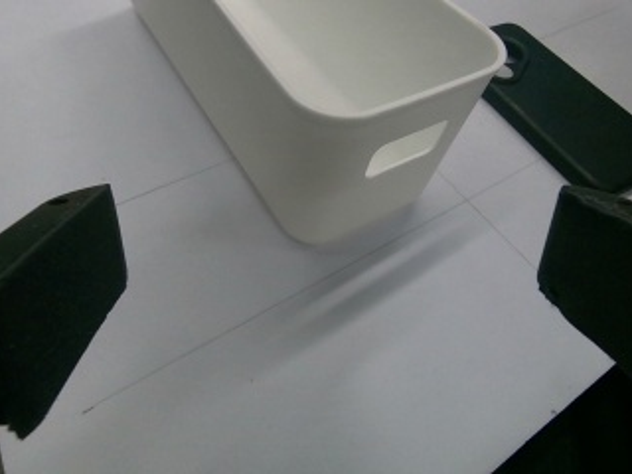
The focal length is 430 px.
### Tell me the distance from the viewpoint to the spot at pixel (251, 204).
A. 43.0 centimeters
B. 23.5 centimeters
B.

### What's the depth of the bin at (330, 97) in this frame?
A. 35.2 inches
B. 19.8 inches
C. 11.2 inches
C.

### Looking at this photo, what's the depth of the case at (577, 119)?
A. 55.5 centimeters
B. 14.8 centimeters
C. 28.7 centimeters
C.

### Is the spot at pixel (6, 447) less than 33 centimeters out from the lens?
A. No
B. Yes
B.

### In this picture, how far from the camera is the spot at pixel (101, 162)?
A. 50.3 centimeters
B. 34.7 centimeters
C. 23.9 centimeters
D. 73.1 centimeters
C.

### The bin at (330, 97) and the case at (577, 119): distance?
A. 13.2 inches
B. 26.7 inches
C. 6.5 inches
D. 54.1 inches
C.

